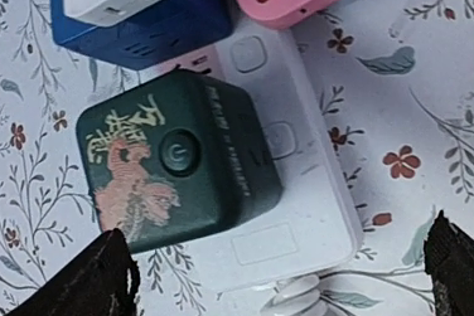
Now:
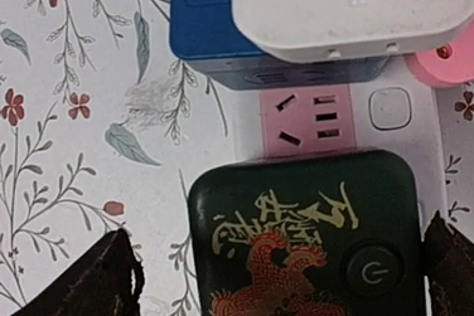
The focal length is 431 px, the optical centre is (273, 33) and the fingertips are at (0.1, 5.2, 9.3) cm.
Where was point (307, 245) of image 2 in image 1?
[138, 142]
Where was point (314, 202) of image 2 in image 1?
[136, 111]
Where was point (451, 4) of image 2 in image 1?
out of view
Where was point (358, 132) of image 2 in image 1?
[227, 78]
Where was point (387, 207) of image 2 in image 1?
[181, 104]
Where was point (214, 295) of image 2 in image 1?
[95, 192]
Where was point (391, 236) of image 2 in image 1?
[186, 124]
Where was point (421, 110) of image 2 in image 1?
[274, 49]
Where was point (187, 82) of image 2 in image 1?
[125, 80]
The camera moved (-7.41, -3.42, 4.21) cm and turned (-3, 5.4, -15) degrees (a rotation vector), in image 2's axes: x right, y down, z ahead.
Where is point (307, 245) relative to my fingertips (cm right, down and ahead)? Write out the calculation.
Same point in image 1: (138, 142)
Lens distortion: significant, but it mostly cancels in the depth
Corrected for the turn = (138, 142) rotated by (3, -5.4, 15) degrees = (72, 77)
Disparity in x = 72 - 307 = -235 px
Pixels from centre = 72 - 273 = -201 px
Depth = (focal length × move right - pixels from centre × move ahead) / disparity = (431 × (-7.41) - (-201) × 4.21) / (-235) = (-3193.71 - (-846.21)) / (-235) = -2347.5 / (-235) = 10.0 cm
Right of the camera ≈ 0.9 cm
Down from the camera ≈ 5.3 cm
From the fingertips = (right, down, depth) - fingertips = (0.9, 5.3, 10.0) - (0.1, 5.2, 9.3) = (0.8, 0.1, 0.7) cm
Between the fingers? maybe
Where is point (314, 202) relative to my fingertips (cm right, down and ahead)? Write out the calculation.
Same point in image 1: (136, 111)
Lens distortion: significant, but it mostly cancels in the depth
Corrected for the turn = (136, 111) rotated by (3, -5.4, 15) degrees = (78, 46)
Disparity in x = 78 - 314 = -236 px
Pixels from centre = 78 - 273 = -195 px
Depth = (focal length × move right - pixels from centre × move ahead) / disparity = (431 × (-7.41) - (-195) × 4.21) / (-236) = (-3193.71 - (-820.95)) / (-236) = -2372.76 / (-236) = 10.1 cm
Right of the camera ≈ 1.0 cm
Down from the camera ≈ 4.1 cm
From the fingertips = (right, down, depth) - fingertips = (1.0, 4.1, 10.1) - (0.1, 5.2, 9.3) = (0.9, -1.1, 0.8) cm
Between the fingers? maybe
